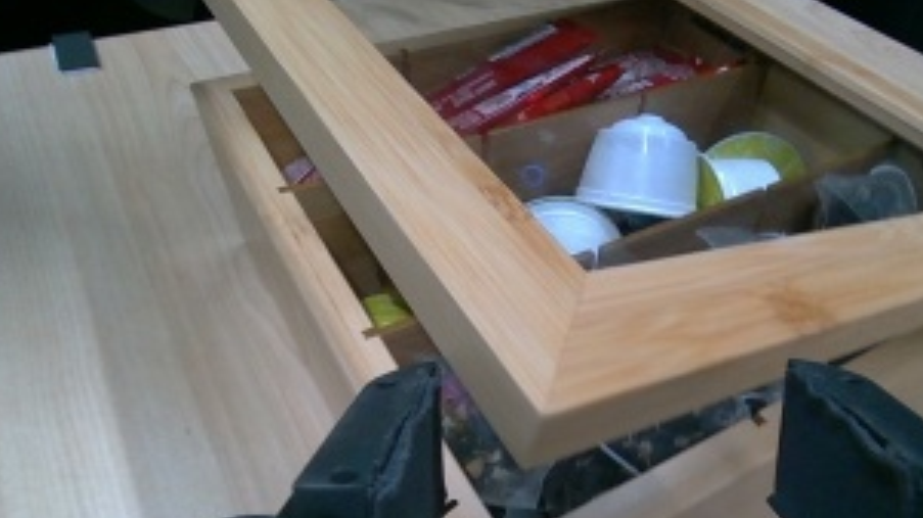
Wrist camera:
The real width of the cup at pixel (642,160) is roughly four centimetres.
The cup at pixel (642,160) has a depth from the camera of twenty-four centimetres.
